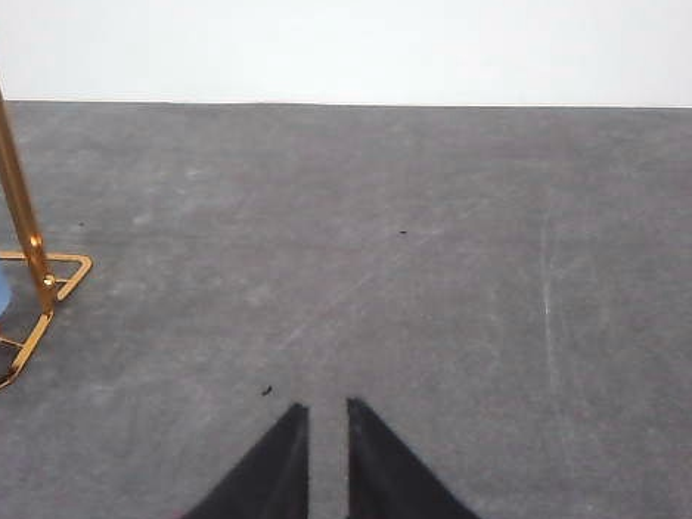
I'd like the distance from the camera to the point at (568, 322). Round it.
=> 37 cm
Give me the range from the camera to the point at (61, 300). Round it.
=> 38 cm
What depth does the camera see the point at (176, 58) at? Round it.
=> 69 cm
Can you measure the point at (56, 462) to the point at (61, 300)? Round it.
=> 13 cm
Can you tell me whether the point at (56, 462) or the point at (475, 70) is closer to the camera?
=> the point at (56, 462)
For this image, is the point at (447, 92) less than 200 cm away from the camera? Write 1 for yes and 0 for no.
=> 1
